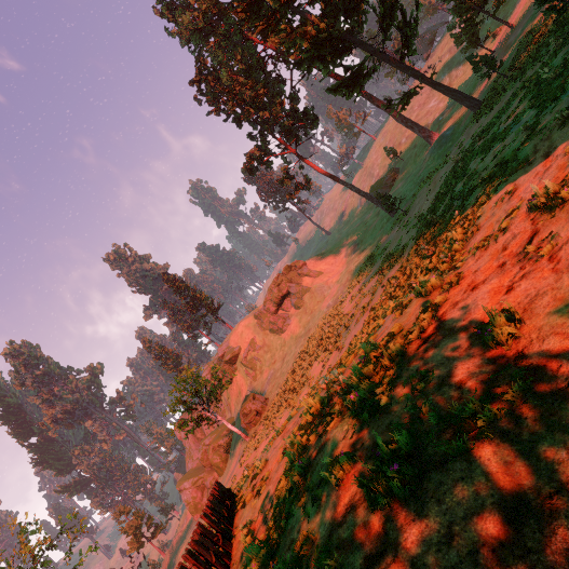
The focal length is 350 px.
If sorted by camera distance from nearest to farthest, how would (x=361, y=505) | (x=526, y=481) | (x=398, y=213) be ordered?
(x=526, y=481)
(x=361, y=505)
(x=398, y=213)

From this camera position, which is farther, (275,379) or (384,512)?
(275,379)

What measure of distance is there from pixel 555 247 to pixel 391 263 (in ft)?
67.2

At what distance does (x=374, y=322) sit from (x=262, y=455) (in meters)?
8.38

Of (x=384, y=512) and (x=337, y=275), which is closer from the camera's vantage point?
(x=384, y=512)

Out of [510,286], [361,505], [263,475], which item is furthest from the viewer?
[263,475]

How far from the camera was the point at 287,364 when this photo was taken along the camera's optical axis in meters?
41.6

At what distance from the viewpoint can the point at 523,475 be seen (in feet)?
10.6

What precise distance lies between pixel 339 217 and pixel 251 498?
233 ft

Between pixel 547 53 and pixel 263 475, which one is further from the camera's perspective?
pixel 547 53

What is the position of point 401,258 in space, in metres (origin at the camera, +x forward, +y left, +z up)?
(23.32, -7.98, 1.79)

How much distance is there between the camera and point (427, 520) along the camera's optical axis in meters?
3.42

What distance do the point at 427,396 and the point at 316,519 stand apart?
2.35 m

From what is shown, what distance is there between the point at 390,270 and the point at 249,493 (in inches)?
717

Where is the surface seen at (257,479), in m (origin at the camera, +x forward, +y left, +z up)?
(12.05, 0.90, -6.67)

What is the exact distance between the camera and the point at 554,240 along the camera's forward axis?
20.4ft

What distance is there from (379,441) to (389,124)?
3071 inches

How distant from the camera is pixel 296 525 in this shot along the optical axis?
581 centimetres

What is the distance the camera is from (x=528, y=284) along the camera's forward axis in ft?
19.2

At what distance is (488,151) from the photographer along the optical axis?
1750 cm

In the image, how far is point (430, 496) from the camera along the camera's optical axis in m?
3.64

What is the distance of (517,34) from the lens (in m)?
30.8

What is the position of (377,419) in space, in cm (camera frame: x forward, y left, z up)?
(538, -145, -208)
